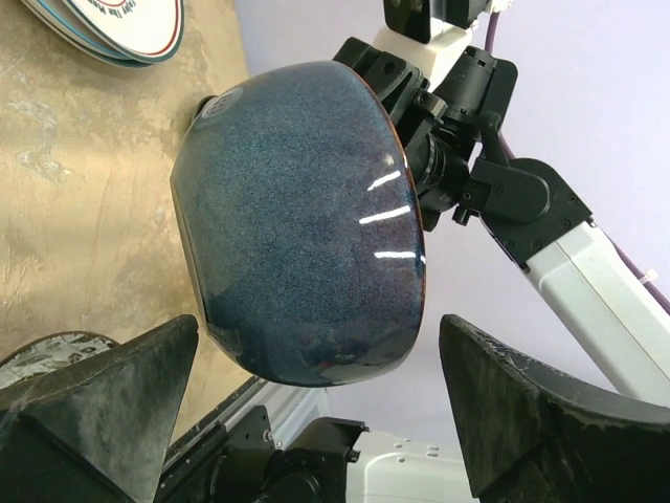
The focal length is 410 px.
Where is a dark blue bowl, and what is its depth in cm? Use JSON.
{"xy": [296, 204], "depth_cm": 12.0}
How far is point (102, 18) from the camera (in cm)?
31.0
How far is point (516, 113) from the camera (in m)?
0.543
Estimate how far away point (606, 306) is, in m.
0.272
